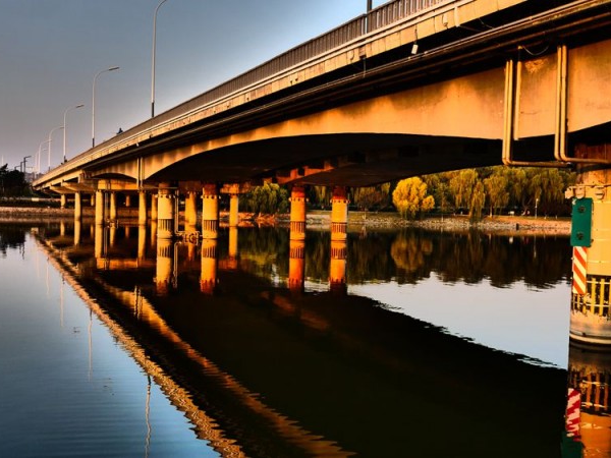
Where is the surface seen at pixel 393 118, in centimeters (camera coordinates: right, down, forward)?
(329, -412, 2681)

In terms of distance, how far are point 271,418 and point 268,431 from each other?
0.78 metres

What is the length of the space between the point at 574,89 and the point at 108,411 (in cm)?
1386

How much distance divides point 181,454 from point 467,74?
16.1 metres

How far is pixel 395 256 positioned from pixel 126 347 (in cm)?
3982

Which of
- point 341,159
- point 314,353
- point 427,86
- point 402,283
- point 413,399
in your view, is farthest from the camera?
point 341,159

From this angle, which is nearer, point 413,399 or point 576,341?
point 413,399

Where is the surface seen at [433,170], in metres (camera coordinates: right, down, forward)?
(9.07, -4.16, 50.91)

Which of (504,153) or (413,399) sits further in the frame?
(504,153)

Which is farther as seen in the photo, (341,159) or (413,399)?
(341,159)

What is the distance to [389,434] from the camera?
12.8 m

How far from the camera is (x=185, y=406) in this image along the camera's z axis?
1397 cm

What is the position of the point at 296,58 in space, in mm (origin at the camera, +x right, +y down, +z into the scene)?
(-376, -7466, 31531)

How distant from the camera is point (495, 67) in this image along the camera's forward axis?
21.8 metres

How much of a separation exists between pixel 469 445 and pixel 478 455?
53 centimetres

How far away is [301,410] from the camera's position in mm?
14098

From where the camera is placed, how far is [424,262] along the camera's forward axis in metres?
52.7

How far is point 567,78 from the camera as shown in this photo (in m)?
18.8

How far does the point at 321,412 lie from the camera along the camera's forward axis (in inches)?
552

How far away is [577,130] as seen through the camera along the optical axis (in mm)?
18572

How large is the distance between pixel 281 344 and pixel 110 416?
28.2 ft

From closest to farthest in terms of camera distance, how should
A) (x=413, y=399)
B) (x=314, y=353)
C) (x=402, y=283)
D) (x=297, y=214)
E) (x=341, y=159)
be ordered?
1. (x=413, y=399)
2. (x=314, y=353)
3. (x=402, y=283)
4. (x=341, y=159)
5. (x=297, y=214)

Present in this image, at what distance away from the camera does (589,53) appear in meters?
18.4
